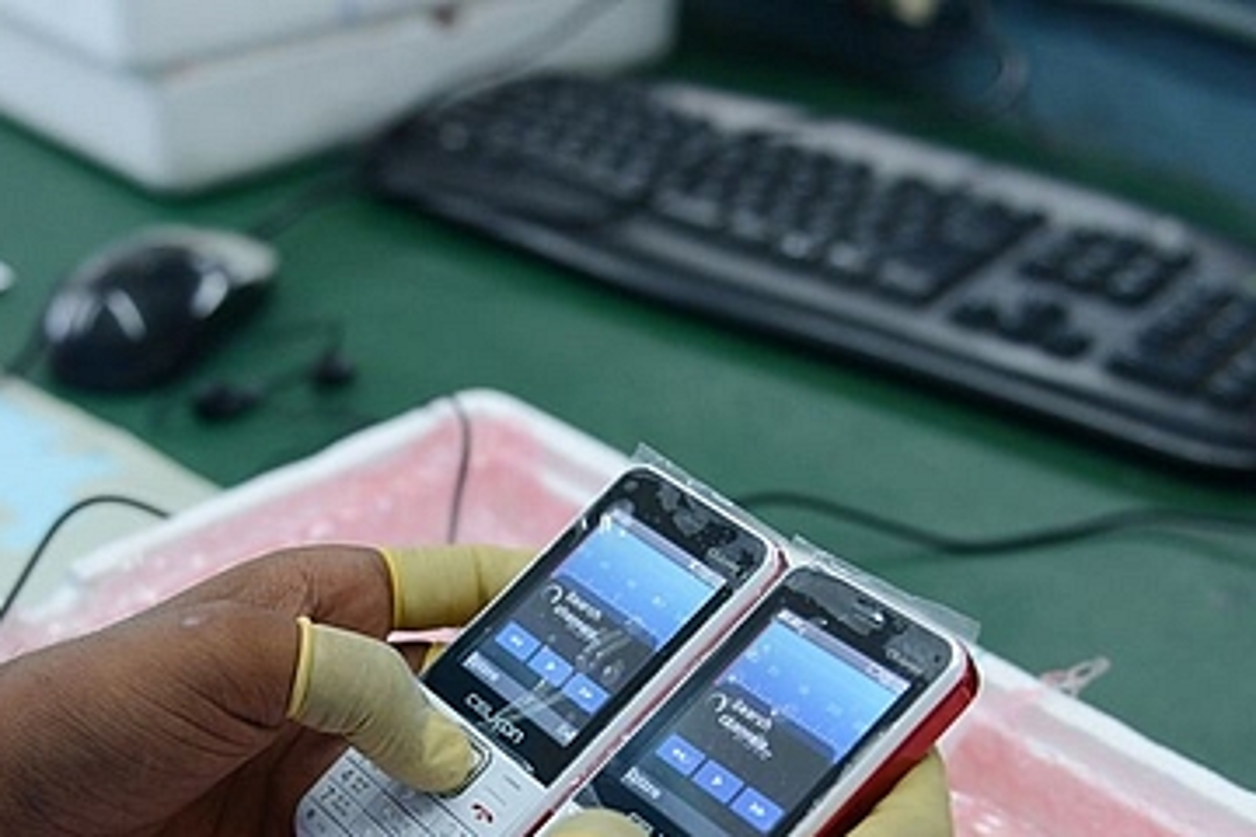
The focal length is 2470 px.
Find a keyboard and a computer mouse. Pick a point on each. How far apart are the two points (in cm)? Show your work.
Keyboard: pixel (912, 263), depth ≈ 86.4 cm
Computer mouse: pixel (155, 305), depth ≈ 85.5 cm
Difference across the image ≈ 26.4 cm
Depth difference = 86.4 - 85.5 = 0.9 cm
Straight-line distance = sqrt(difference across the image^2 + depth difference^2) = sqrt(26.4^2 + 0.9^2) = 26.4 cm
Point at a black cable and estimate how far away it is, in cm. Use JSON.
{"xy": [36, 563], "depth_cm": 76.9}
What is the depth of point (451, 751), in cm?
61.3
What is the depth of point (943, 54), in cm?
103.3
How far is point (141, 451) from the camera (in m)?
0.832
